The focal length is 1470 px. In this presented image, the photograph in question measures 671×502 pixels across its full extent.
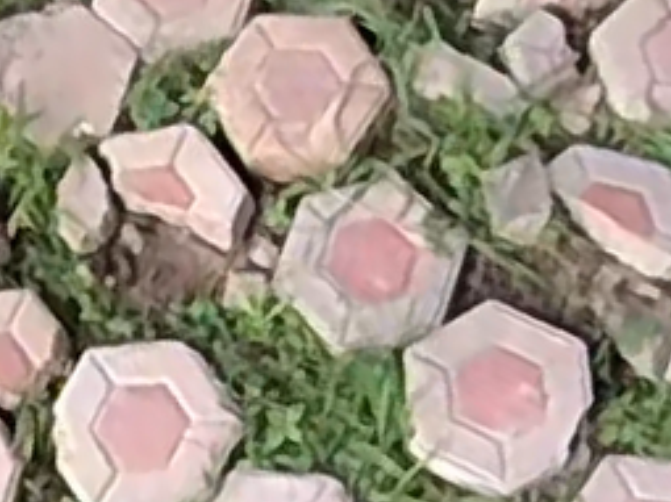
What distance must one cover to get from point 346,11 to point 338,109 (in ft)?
0.427

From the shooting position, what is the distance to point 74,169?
5.702 ft

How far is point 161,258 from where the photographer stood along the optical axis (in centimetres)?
173.5

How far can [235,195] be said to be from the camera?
1728 mm

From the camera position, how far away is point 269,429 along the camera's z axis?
1599 millimetres

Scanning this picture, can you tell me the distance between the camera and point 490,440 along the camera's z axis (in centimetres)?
158.6

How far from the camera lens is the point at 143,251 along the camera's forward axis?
1.736 meters

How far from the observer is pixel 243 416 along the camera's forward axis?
1.599m

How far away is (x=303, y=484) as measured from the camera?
5.156 ft

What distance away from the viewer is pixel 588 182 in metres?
1.734

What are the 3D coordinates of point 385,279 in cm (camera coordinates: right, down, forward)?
(5.6, 3.3, 166.6)

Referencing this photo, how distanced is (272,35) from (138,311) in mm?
373

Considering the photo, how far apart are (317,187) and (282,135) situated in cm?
7.6

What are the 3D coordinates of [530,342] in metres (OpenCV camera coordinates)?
(0.214, 0.102, 1.635)

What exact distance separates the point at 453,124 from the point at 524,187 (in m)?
0.112

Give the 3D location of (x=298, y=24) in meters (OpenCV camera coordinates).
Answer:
(-0.045, -0.271, 1.787)

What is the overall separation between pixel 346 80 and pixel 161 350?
39.6cm
